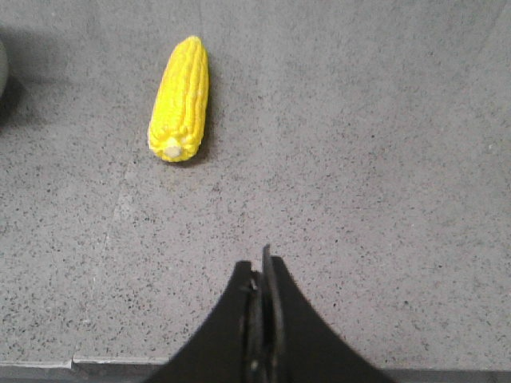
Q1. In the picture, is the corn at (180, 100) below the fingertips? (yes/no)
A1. no

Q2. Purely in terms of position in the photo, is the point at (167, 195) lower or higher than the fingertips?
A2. higher

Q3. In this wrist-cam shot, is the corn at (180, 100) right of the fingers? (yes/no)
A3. no

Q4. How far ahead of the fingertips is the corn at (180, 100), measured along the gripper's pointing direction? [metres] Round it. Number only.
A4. 0.26

